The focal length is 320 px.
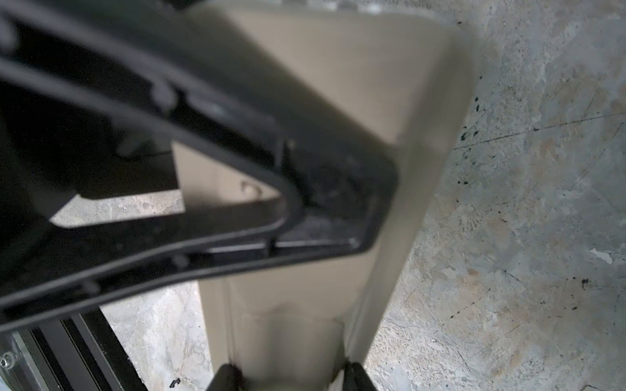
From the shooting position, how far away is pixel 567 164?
0.632 feet

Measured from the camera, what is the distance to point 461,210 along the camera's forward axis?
19.9 centimetres

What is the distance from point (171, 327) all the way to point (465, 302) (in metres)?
0.20

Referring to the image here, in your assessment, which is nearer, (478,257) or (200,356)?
(478,257)

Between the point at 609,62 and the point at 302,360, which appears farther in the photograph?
the point at 609,62

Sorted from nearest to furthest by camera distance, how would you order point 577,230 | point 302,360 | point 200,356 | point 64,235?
point 64,235
point 302,360
point 577,230
point 200,356

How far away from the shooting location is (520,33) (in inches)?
7.83

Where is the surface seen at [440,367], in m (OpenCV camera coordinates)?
(0.075, 0.097, 0.197)

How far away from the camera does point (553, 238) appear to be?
0.630 feet

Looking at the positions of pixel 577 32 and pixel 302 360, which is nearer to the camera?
pixel 302 360

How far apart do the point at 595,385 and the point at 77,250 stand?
25.3 centimetres

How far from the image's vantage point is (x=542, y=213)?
0.634 feet

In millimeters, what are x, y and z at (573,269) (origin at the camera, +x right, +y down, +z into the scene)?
(145, 39, 190)

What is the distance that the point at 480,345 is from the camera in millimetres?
194

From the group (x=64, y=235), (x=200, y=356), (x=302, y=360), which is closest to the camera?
(x=64, y=235)

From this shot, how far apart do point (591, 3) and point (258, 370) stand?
25.1cm

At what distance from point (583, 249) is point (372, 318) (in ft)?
0.57

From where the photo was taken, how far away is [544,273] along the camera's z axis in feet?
0.63

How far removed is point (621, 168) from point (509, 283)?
0.275 feet

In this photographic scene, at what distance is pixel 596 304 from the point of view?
0.616 feet

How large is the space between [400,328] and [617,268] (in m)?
0.12

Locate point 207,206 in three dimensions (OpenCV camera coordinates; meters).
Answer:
(-0.018, 0.002, 0.054)

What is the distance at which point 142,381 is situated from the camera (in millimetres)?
224
